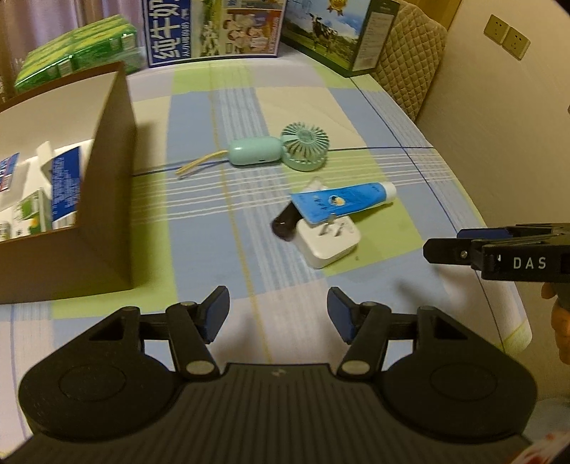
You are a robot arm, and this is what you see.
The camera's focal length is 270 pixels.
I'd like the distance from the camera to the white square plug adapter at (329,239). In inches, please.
roughly 10.2 in
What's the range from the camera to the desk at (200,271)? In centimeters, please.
roughly 25.1 cm
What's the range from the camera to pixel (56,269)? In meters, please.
roughly 0.156 m
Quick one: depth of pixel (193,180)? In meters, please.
roughly 0.307 m
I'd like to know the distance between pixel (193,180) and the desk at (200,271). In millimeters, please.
roughly 117 mm
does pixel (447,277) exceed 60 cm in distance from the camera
nope
